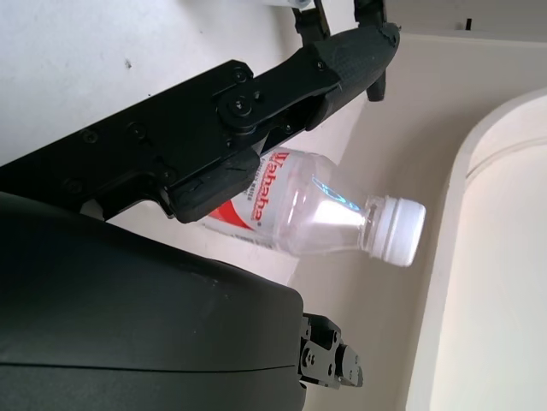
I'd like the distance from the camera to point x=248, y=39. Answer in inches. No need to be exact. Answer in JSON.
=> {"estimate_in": 11}
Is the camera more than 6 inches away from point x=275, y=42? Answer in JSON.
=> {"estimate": true}
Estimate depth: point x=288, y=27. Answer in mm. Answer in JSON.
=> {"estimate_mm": 343}
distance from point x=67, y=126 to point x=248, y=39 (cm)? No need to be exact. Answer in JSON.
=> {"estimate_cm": 17}
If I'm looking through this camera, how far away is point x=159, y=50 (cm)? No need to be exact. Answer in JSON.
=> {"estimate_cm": 21}
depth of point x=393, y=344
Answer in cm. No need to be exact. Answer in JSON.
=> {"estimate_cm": 62}
